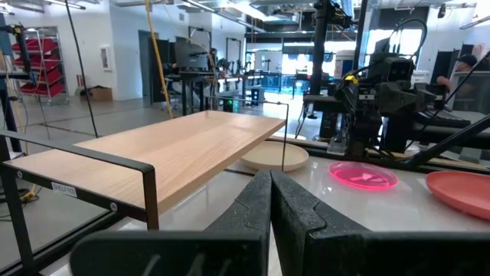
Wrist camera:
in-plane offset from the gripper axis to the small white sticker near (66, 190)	left: 16.9 cm; down: 6.0 cm
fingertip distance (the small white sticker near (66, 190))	20.1 cm
